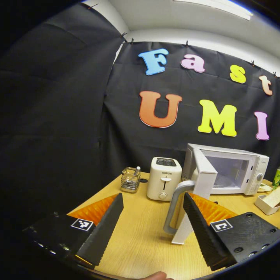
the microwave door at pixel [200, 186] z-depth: 16 cm
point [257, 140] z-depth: 73 cm
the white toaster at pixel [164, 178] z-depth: 42 cm
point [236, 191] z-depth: 43 cm
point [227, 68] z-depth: 78 cm
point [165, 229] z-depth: 22 cm
